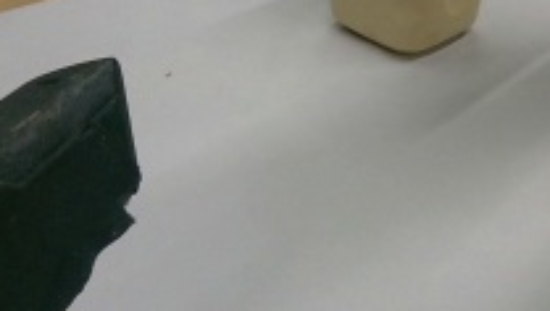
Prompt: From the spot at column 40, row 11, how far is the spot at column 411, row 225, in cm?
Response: around 30.8 centimeters

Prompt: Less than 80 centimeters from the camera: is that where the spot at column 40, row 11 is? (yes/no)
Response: yes

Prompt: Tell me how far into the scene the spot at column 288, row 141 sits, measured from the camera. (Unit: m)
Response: around 0.288 meters

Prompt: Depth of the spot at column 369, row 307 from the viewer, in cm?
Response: around 21.0 centimeters

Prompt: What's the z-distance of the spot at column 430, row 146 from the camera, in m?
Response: around 0.280 meters

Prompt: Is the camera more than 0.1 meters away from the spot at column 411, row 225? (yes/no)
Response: yes

